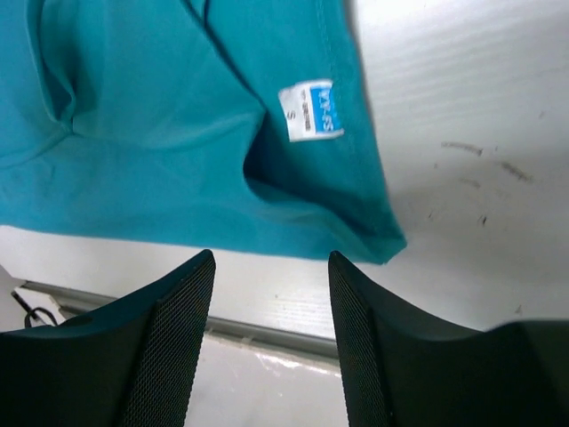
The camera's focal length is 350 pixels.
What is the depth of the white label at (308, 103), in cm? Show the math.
Physical span ~ 2.7 cm
Edges: (303, 82), (317, 140)
Apparent span = sqrt((317 - 303)**2 + (140 - 82)**2) = 60 px
Depth = focal length * physical span / apparent span = 350 * 2.7 / 60 = 15.8 cm
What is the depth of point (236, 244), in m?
0.25
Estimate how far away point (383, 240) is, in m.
0.18
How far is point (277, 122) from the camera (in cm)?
17.5
